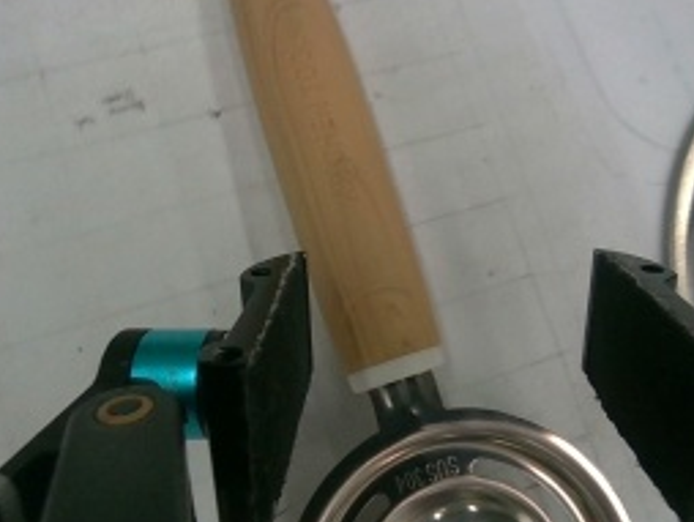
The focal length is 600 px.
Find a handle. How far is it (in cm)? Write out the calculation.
Position in the image: (326, 146)
Endpoints: (280, 174), (381, 142)
Size in pixels = √((381 − 280)² + (174 − 142)²) = 106 px
Physical size ≈ 2.2 cm
Depth = focal length × physical size ÷ size in pixels = 600 × 2.2 ÷ 106 = 12.5 cm
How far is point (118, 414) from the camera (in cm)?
6.5
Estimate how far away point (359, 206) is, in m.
0.12
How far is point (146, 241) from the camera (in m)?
0.13
